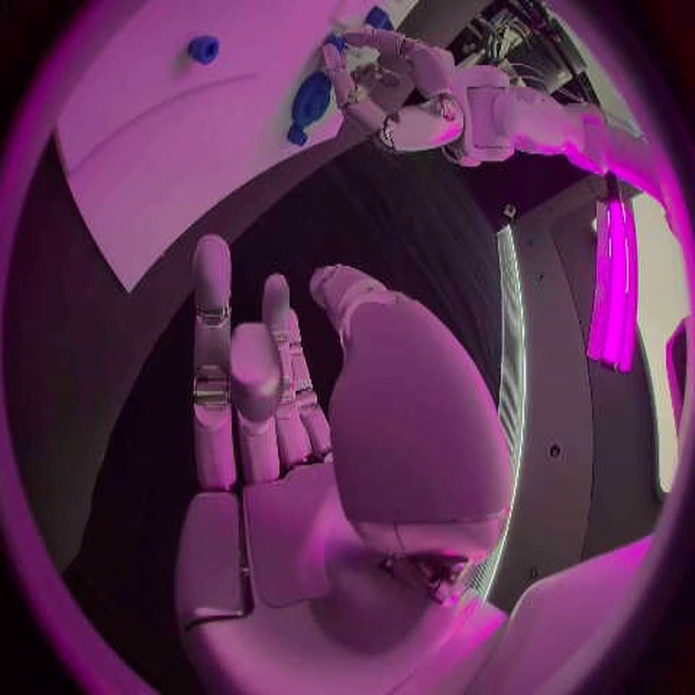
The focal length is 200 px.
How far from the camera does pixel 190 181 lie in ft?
0.353

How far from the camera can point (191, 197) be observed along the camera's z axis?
0.120 meters

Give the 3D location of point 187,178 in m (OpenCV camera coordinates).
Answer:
(-0.121, -0.105, 0.103)

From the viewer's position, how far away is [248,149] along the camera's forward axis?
145 millimetres

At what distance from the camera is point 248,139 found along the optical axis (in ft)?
0.441

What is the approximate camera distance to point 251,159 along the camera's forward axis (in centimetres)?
16.0

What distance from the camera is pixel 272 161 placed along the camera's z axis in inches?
7.71

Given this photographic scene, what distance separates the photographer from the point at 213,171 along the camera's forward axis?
4.91 inches

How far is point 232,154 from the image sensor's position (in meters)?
0.130

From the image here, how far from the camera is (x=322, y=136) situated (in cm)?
25.5
